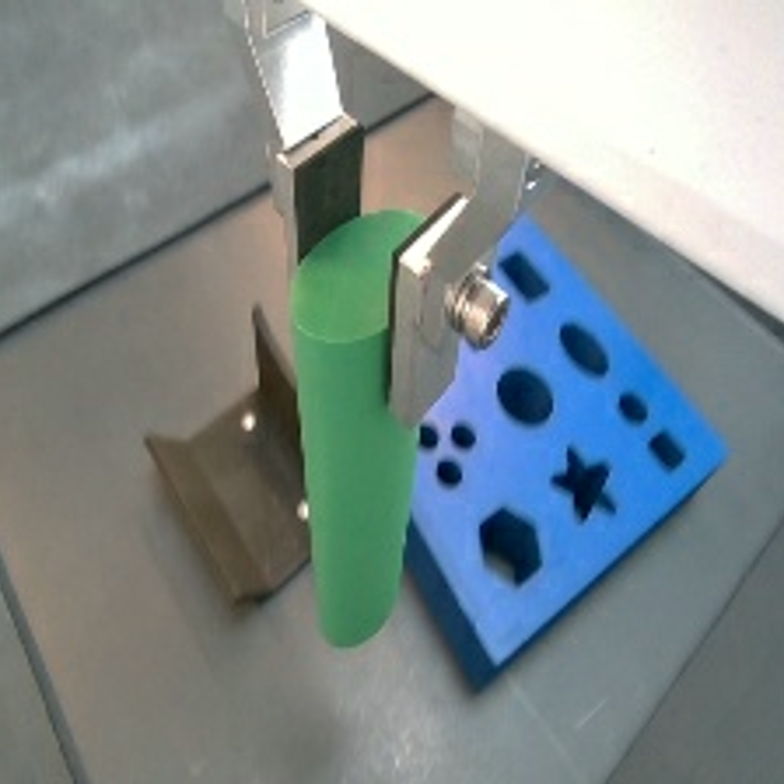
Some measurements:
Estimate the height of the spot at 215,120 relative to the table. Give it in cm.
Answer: 4.6 cm.
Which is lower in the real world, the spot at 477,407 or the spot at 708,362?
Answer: The spot at 708,362.
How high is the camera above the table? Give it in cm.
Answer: 37.0 cm.
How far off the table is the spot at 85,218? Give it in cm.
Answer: 3.1 cm.
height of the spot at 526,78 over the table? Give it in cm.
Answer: 33.1 cm.
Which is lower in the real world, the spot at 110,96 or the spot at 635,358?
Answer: The spot at 635,358.
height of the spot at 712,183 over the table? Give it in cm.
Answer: 33.2 cm.
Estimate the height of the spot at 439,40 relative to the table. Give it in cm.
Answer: 32.8 cm.
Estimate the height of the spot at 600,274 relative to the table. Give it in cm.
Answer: 0.0 cm.
